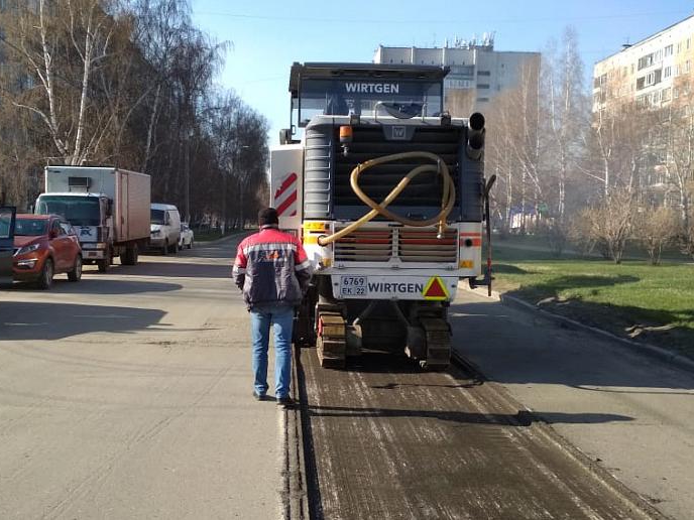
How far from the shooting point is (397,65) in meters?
10.5

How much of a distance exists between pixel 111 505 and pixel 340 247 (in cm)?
444

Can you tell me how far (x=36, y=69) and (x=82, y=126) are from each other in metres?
3.59

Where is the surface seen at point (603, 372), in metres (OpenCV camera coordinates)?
(3.22, 1.41, 9.37)

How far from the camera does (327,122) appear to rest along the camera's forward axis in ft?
27.7

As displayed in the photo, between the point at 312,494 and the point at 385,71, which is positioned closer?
the point at 312,494

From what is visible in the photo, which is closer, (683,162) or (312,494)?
(312,494)

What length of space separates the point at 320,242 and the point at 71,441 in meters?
3.56

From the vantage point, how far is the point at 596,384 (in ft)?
28.4

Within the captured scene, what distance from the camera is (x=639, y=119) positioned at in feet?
159

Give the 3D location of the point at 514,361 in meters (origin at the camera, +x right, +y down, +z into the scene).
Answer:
(2.24, 1.35, 9.98)

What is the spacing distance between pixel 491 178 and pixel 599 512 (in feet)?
15.6

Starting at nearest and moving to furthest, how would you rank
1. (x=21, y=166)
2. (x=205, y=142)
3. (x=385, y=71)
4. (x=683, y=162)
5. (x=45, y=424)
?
(x=45, y=424)
(x=385, y=71)
(x=21, y=166)
(x=683, y=162)
(x=205, y=142)

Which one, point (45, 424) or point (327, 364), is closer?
point (45, 424)

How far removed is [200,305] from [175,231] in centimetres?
2203

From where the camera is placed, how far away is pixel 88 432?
6.05m

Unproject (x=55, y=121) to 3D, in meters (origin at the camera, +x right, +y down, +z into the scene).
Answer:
(-13.83, -6.59, 35.19)

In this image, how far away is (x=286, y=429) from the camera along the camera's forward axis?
625 centimetres

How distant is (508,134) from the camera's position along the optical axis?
5319 cm

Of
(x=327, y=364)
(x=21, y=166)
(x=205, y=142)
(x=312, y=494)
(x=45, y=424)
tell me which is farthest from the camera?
(x=205, y=142)

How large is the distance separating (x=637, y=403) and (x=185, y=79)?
136 feet

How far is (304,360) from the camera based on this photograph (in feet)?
31.1

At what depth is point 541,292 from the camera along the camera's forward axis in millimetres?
17799
